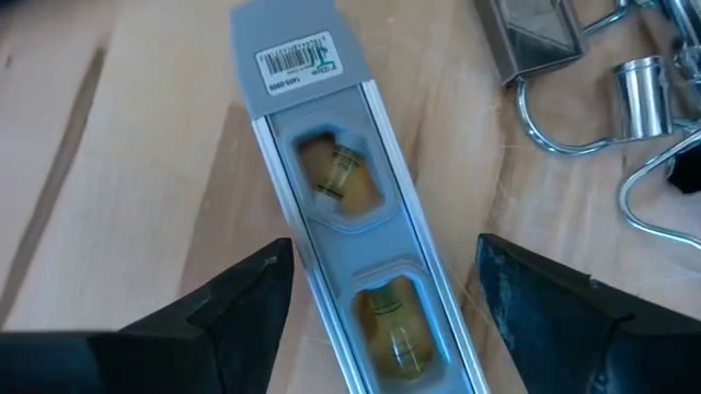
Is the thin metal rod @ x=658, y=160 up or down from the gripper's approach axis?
up

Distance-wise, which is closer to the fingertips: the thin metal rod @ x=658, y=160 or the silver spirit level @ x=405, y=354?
the silver spirit level

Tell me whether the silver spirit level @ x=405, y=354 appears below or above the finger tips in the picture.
below

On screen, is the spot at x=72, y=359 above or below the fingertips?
below

